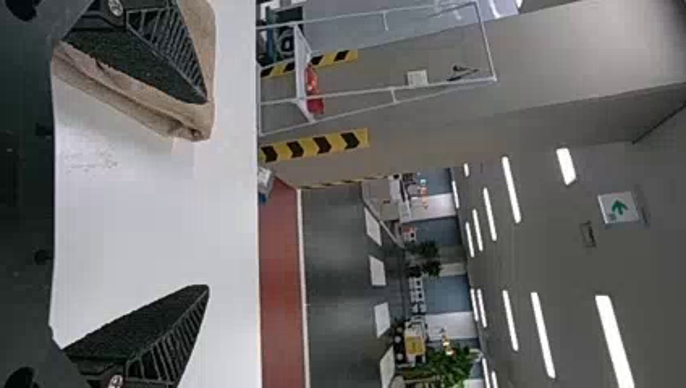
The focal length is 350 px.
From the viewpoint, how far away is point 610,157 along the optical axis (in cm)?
297.7

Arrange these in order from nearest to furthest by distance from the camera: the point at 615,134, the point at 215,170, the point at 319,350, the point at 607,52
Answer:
the point at 215,170 → the point at 607,52 → the point at 615,134 → the point at 319,350

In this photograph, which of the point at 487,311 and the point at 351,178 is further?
the point at 487,311

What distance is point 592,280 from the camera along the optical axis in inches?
143.85

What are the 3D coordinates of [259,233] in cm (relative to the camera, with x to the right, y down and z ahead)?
(-65.2, 30.3, 258.6)

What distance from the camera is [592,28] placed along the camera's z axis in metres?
2.08

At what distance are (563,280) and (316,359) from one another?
3322mm

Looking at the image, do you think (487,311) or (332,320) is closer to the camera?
(332,320)

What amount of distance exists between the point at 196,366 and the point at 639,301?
11.919ft

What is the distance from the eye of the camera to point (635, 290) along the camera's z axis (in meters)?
2.91

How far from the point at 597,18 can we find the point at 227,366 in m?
2.66

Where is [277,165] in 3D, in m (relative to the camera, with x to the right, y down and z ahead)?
(-0.517, -0.196, 2.571)

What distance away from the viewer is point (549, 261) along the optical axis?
192.60 inches

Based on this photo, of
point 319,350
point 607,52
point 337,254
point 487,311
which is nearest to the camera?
point 607,52

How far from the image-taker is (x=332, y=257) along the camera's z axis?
4333 mm

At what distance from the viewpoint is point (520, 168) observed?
567.8cm

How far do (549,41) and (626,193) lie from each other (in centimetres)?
140.2

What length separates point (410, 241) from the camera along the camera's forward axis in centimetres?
1520.6

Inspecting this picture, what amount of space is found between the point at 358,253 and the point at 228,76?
548.1 centimetres

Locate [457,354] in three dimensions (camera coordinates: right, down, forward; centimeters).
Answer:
(272.2, 407.0, 874.5)

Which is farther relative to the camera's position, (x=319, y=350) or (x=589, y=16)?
(x=319, y=350)

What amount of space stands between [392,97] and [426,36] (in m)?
0.50

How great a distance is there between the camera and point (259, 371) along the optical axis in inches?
20.44
